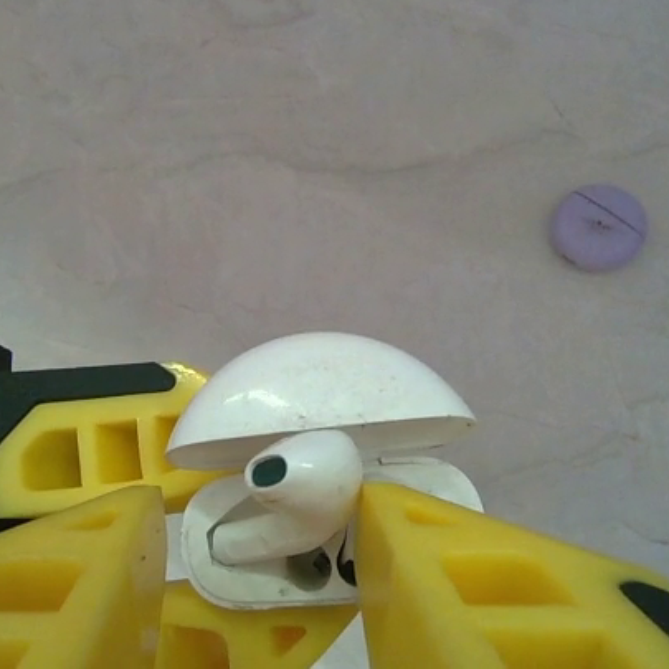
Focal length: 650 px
<question>If someone said the camera shows the purple disc at (600, 227) on the gripper's left, would you disagree or agree?</question>
<answer>Disagree.</answer>
<question>In the horizontal range covered by the purple disc at (600, 227) and the white earbud at (284, 491), is the white earbud at (284, 491) at the left or right end?</question>
<answer>Left.</answer>
